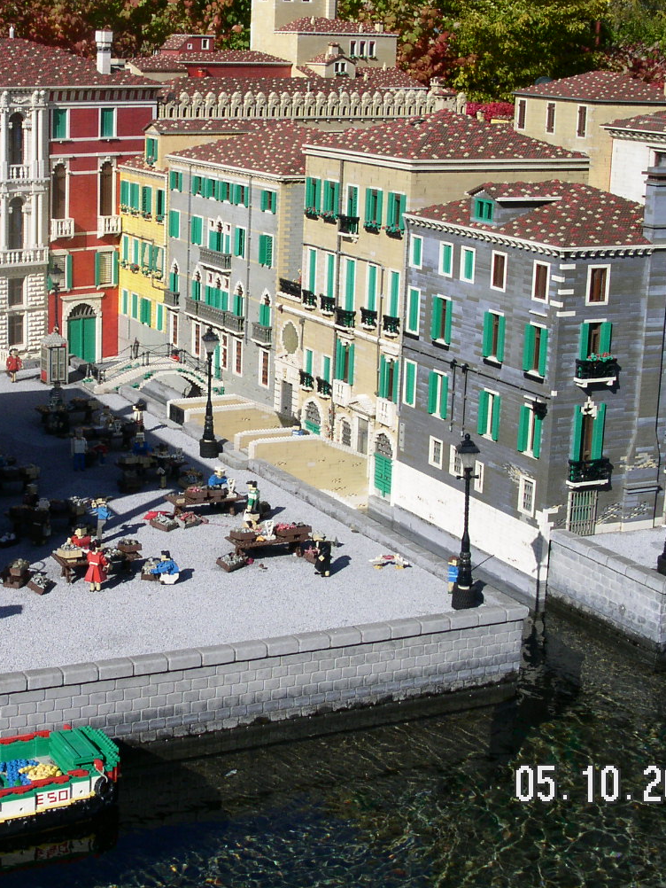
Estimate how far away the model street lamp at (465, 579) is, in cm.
282.3
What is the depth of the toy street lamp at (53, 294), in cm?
501.0
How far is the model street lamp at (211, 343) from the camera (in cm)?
388.1
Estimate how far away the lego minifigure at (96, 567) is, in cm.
289.1
